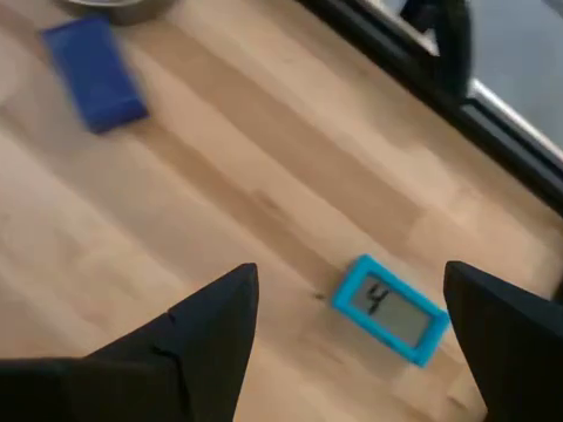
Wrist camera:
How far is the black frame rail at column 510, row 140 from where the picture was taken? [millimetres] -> 225mm
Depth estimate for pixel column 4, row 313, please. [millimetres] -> 206mm
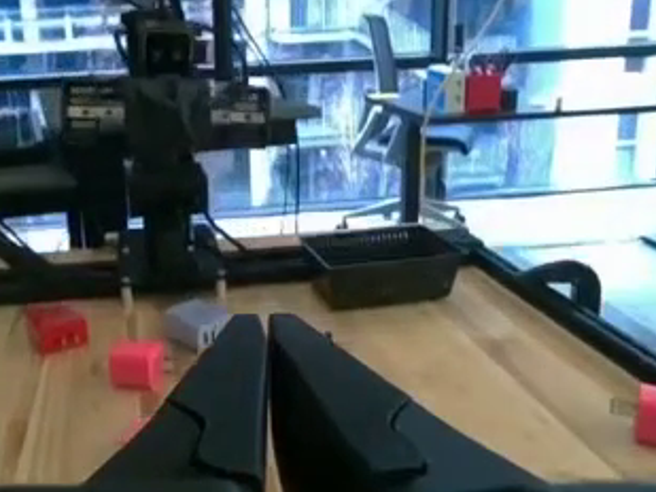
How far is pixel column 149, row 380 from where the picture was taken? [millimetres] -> 566mm
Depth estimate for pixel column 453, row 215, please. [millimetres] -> 3828mm
